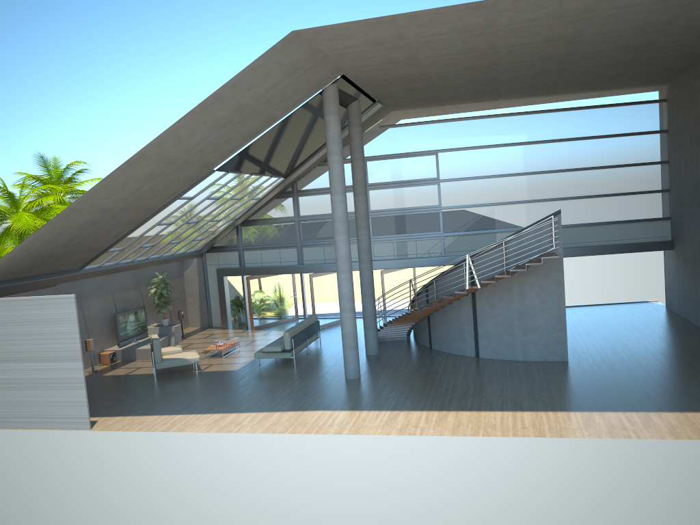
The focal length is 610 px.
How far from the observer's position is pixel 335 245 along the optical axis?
562 inches

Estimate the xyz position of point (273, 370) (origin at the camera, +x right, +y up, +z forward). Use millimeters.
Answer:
(-2010, -2832, 15843)

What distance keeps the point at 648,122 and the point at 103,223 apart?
53.7 feet

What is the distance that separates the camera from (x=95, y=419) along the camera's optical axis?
42.3ft

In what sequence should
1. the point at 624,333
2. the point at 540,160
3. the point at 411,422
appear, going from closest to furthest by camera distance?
the point at 411,422
the point at 624,333
the point at 540,160

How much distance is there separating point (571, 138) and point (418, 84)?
6.41 meters

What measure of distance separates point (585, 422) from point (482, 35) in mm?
7368

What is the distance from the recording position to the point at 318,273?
21.0m

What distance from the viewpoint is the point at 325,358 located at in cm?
1675

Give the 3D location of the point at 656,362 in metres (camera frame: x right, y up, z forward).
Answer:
(7.00, -2.29, 13.84)

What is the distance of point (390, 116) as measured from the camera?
2034 centimetres

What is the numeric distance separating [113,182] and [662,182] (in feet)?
53.7

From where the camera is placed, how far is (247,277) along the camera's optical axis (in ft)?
71.0

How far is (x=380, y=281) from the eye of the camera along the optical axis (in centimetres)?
3372

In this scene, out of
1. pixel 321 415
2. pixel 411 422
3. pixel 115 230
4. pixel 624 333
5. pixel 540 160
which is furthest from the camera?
pixel 540 160

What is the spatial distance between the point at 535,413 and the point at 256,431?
5203 millimetres

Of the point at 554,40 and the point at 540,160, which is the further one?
the point at 540,160

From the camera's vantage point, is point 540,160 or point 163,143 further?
point 540,160

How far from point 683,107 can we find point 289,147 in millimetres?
11280

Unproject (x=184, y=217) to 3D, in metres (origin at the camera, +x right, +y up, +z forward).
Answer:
(-4.66, 1.27, 17.13)

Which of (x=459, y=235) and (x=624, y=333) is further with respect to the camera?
(x=459, y=235)

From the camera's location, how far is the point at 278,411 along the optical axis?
12.4 meters

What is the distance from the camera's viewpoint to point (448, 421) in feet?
36.5
